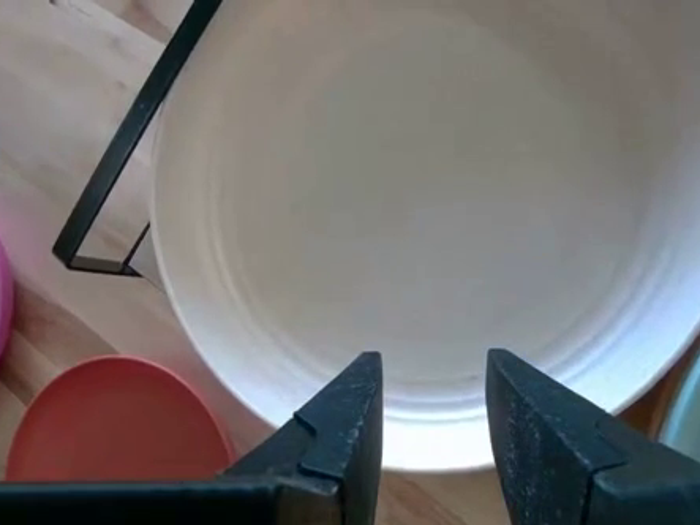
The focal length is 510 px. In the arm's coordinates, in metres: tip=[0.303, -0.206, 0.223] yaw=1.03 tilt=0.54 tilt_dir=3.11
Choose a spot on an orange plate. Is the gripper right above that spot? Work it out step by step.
Orange plate: at (119, 424)
Spot straight below the gripper: (507, 349)
Gap right in the picture: about -0.288 m
Gap up in the picture: about -0.058 m
Picture right, in the arm's axes = (cos(yaw), sin(yaw)) = (cos(1.03), sin(1.03)) = (0.515, 0.857)
Picture up, in the arm's axes = (-sin(yaw), cos(yaw)) = (-0.857, 0.515)
Move = gap right * picture right + gap up * picture up = -0.288 * (0.515, 0.857) + (-0.058) * (-0.857, 0.515) = (-0.099, -0.277) m
New position = tip + move = (0.303, -0.206) + (-0.099, -0.277) = (0.204, -0.483) m
Length of the move = sqrt((-0.099)^2 + (-0.277)^2) = 0.294 m
Lined up (within 0.02 m)? 0.294 >= 0.02, so no
